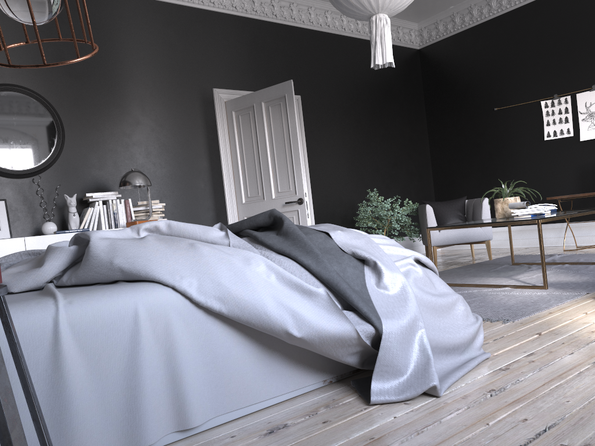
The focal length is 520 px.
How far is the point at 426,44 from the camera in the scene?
880cm

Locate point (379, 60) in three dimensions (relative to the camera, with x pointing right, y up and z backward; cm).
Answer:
(62, 130, -389)

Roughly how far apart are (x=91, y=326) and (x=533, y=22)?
25.4 feet

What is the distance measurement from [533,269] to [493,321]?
93.2 inches

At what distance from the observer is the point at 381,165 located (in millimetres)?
8235

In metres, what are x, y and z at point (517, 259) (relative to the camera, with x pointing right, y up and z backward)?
(2.68, -0.32, -6.28)

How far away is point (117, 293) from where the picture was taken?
1781 mm

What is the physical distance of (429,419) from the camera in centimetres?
181

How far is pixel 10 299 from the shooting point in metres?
1.80

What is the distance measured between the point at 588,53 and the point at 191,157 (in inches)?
213

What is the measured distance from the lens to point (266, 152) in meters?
6.17

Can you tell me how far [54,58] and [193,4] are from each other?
1859mm

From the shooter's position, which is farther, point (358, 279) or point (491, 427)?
point (358, 279)

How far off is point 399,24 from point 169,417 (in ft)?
26.8

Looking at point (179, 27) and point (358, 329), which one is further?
point (179, 27)

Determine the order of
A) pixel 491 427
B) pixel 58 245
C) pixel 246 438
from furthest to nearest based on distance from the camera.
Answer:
pixel 58 245
pixel 246 438
pixel 491 427

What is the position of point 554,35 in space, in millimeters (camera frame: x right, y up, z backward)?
(3582, 2762, -7177)

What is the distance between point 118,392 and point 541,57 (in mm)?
7580

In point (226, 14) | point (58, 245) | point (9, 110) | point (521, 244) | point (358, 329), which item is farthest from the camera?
point (521, 244)

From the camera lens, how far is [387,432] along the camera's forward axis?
173 centimetres

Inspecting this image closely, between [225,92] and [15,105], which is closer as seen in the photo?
[15,105]

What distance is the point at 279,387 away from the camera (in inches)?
84.0

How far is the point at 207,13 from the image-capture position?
21.1 feet
